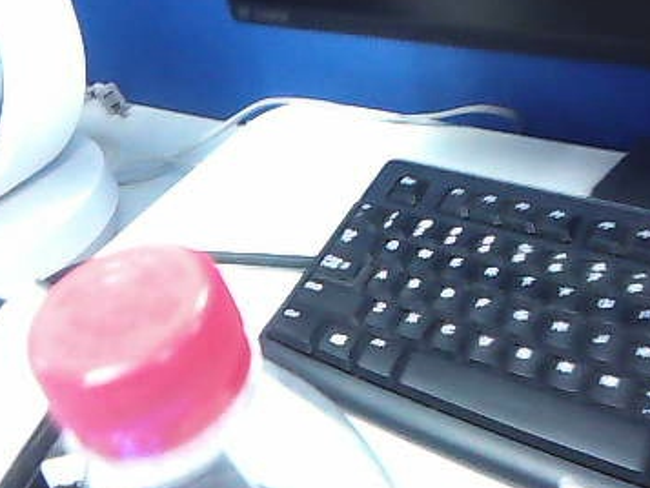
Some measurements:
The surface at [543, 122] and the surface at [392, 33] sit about 19.6 cm from each other.
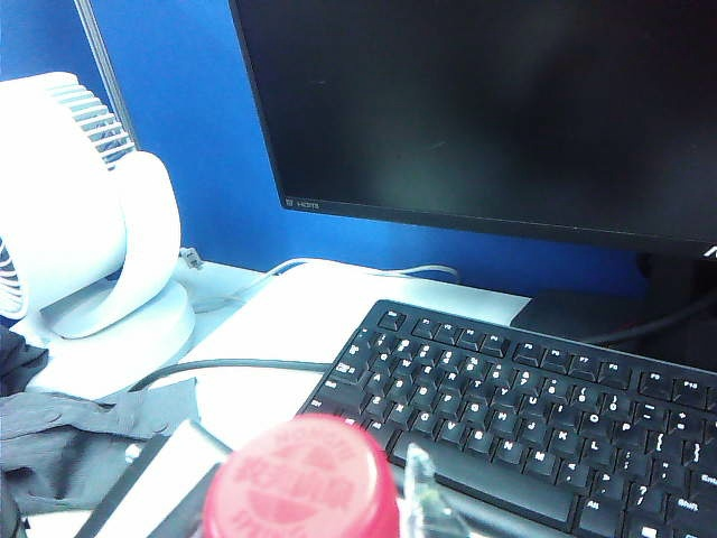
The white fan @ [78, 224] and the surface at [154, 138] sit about 29.9 cm from each other.
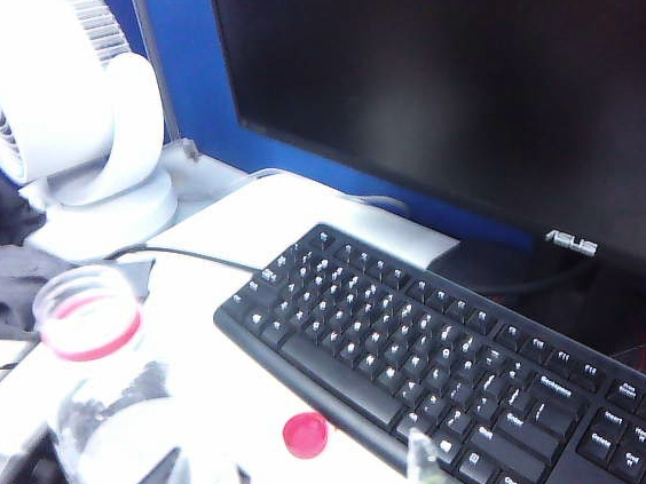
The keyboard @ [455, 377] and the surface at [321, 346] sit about 10.7 cm from each other.
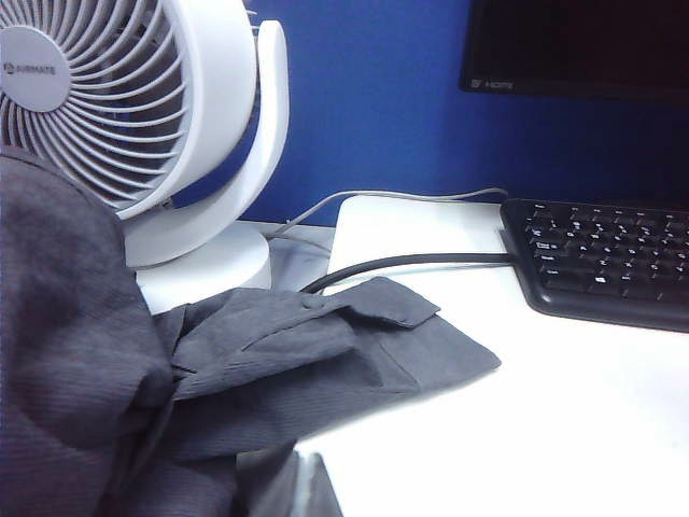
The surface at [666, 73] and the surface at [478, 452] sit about 32.2 cm from each other.
